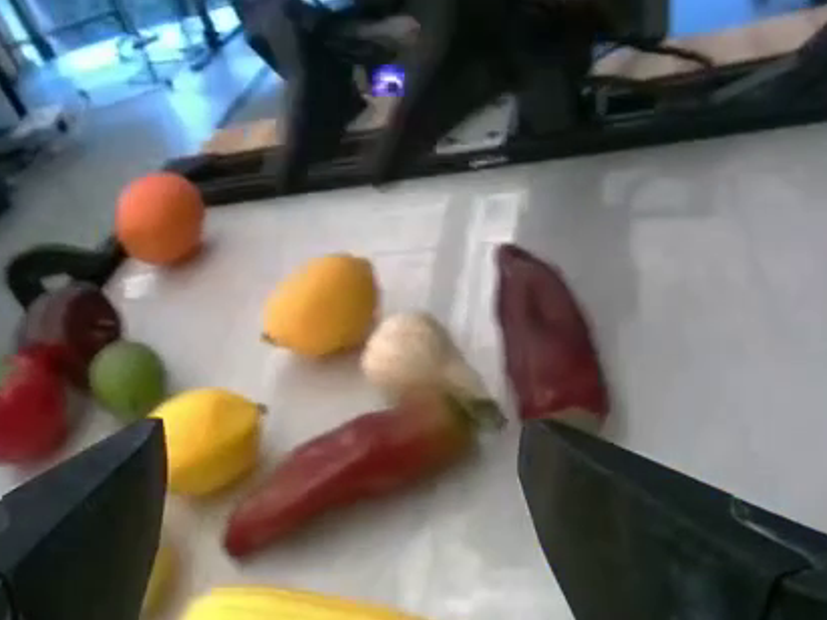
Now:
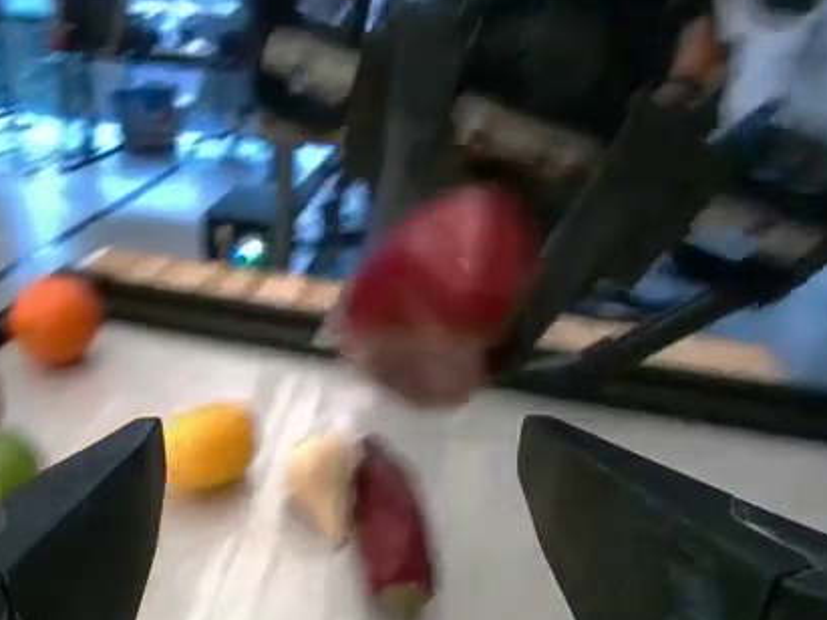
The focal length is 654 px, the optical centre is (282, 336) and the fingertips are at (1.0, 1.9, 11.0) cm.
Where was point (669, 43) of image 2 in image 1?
out of view
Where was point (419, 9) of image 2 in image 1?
out of view
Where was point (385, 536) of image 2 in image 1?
[534, 360]
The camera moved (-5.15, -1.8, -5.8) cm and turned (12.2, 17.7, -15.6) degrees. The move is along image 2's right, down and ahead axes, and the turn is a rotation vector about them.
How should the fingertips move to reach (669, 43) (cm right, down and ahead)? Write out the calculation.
Same point in image 1: out of view, so can't triangulate
Depth ≈ 17.9 cm
Right of the camera = (x - centre x) * depth / focal length = (669 - 282) * 17.9 / 654 = 10.6 cm
Down from the camera = (y - centre y) * depth / focal length = (43 - 336) * 17.9 / 654 = -8.0 cm
Offset = (right, down, depth) - fingertips = (10.6, -8.0, 17.9) - (1.0, 1.9, 11.0) = (9.6, -9.9, 6.9) cm
Would the fingertips close on that exact spot? no
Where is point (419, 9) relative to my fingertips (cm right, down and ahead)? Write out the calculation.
Same point in image 1: out of view, so can't triangulate
Depth ≈ 17.1 cm
Right of the camera = (x - centre x) * depth / focal length = (419 - 282) * 17.1 / 654 = 3.6 cm
Down from the camera = (y - centre y) * depth / focal length = (9 - 336) * 17.1 / 654 = -8.6 cm
Offset = (right, down, depth) - fingertips = (3.6, -8.6, 17.1) - (1.0, 1.9, 11.0) = (2.6, -10.5, 6.1) cm
Would the fingertips close on that exact spot? no
